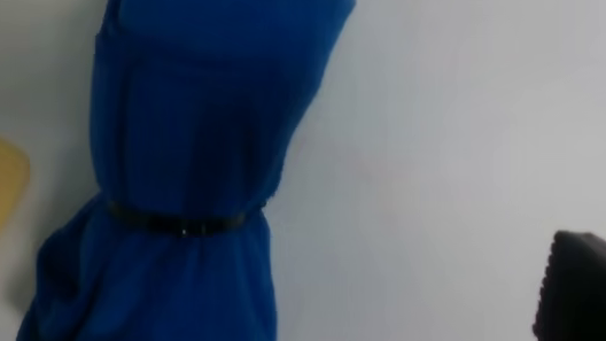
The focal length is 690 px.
**Question:** Determine if the end effector, advanced 2 inches along its pointing direction, would still be short of the blue cloth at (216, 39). (yes/no)
**Answer:** Yes.

**Question:** hmm, the blue cloth... left of my hand or right?
**Answer:** left

